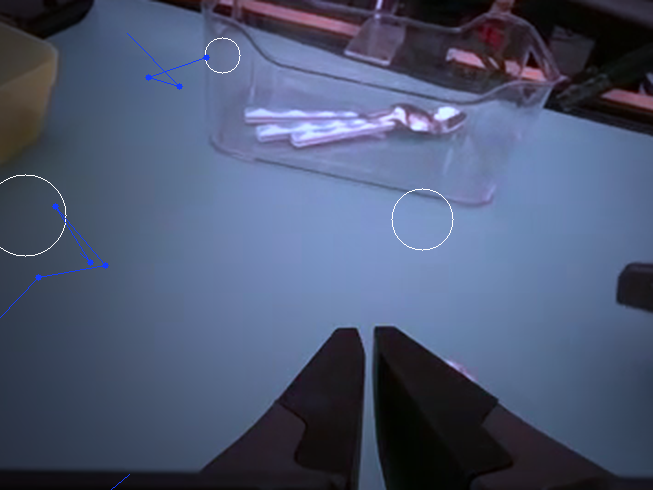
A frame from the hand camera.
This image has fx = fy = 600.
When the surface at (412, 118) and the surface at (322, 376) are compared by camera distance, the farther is the surface at (412, 118).
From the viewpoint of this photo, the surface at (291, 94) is 424 mm away.
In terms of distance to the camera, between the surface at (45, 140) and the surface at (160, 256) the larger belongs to the surface at (45, 140).
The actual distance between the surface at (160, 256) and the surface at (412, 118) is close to 198 mm.
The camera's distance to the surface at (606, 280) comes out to 410 mm.
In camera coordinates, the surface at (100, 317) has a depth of 305 mm.
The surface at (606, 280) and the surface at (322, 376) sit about 379 mm from each other.
